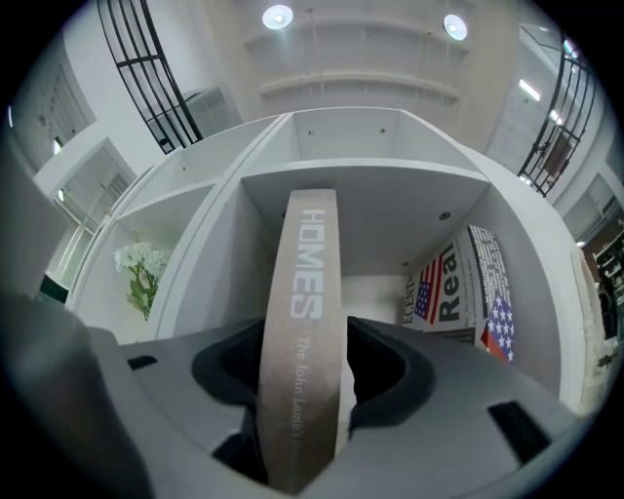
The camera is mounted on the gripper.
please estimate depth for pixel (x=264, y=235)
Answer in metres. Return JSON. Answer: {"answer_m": 0.167}
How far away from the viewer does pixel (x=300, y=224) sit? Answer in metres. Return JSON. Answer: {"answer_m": 0.098}
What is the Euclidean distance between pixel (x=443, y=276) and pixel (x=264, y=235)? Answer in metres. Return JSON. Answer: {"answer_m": 0.214}
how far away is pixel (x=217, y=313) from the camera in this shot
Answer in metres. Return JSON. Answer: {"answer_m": 0.092}
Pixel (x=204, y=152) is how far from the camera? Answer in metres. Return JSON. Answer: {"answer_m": 0.368}
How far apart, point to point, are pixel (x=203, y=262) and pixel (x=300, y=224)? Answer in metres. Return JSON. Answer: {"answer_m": 0.071}
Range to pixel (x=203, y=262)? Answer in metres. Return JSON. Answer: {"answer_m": 0.085}
